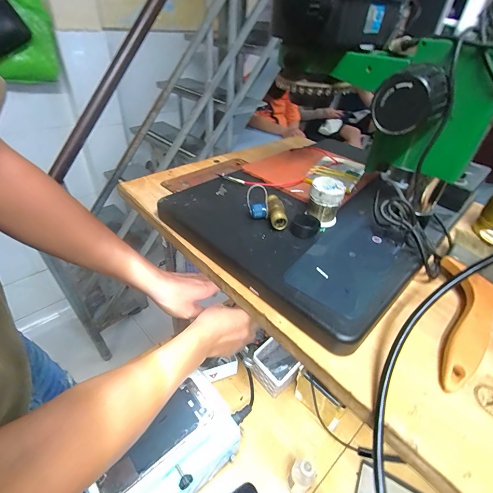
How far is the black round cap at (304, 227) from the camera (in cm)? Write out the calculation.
Opposite edges: (289, 226), (320, 226)
Actual size ≈ 3.3 cm
Size in the image = 320 - 289 = 31 px
Focal length ≈ 290 px
Depth = focal length · actual size / size in the image = 290 · 3.3 / 31 = 30.9 cm
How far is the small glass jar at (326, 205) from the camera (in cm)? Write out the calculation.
Opposite edges: (336, 179), (320, 227)
Actual size ≈ 5.5 cm
Size in the image = √((336 - 320)² + (227 - 179)²) = 51 px
Depth = focal length · actual size / size in the image = 290 · 5.5 / 51 = 31.3 cm
